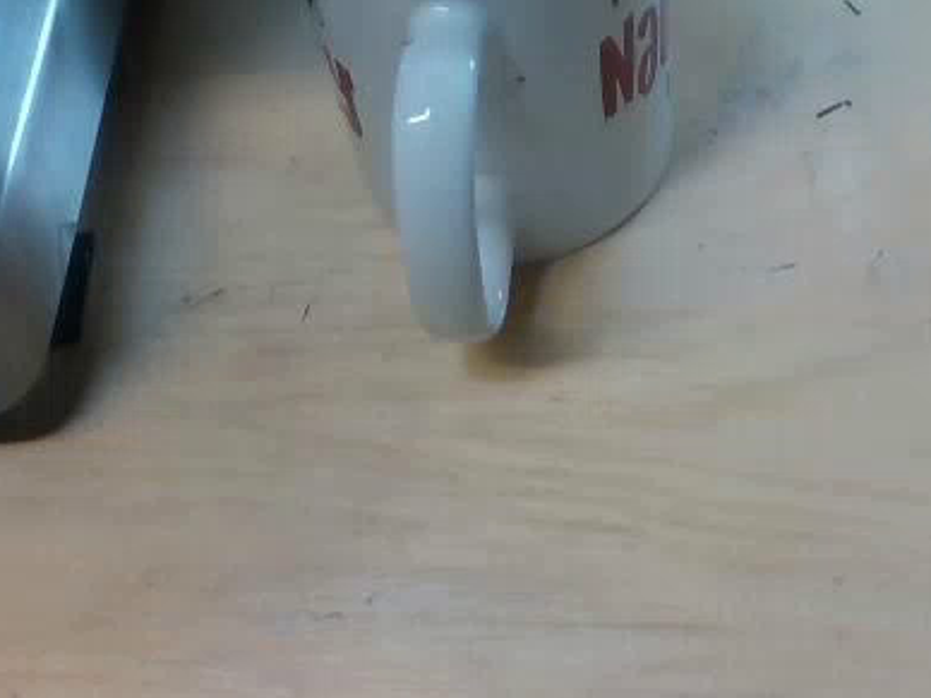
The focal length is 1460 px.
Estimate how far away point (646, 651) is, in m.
0.290
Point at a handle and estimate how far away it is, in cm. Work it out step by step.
Location: (452, 219)
Endpoints: (428, 6), (465, 340)
Size in pixels = √((465 − 428)² + (340 − 6)²) = 336 px
Real size ≈ 6.7 cm
Depth = focal length × real size / size in pixels = 1460 × 6.7 / 336 = 29.1 cm
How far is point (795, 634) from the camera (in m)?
0.287
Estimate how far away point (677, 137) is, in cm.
36.4
